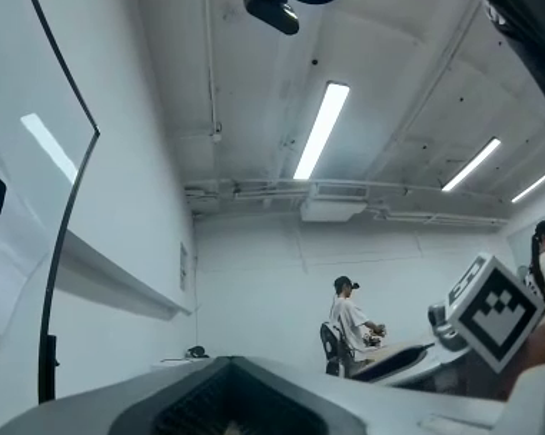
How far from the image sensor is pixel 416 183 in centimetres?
401.1

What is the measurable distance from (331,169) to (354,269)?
1.651 meters

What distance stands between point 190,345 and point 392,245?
12.585 ft

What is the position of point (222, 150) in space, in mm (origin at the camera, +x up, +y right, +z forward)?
(856, -613, 2696)

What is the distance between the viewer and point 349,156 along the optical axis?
322.2 cm

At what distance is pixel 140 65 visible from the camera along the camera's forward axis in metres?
1.262

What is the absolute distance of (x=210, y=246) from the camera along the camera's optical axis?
320.5 centimetres

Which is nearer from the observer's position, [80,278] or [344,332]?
[80,278]

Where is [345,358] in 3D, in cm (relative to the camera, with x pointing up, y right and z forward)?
(-137.8, 78.5, 187.7)

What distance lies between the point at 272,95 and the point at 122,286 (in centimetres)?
225.8

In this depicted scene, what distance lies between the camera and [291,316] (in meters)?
2.916

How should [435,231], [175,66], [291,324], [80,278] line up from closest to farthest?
1. [80,278]
2. [175,66]
3. [291,324]
4. [435,231]

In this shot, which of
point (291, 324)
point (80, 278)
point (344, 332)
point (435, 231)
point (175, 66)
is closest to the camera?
point (80, 278)

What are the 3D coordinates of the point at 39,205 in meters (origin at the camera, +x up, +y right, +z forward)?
(0.046, -0.437, 0.278)

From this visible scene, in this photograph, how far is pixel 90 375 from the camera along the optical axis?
1.935 ft

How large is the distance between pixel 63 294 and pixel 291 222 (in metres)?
3.317

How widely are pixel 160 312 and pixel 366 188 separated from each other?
10.769 ft

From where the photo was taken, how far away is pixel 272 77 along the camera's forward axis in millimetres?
2073

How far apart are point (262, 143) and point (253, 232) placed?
4.550 ft

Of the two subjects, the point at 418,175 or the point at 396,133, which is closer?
the point at 396,133

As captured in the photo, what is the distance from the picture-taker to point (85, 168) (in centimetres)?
45.0

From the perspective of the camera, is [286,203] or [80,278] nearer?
[80,278]

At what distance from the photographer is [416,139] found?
122.92 inches
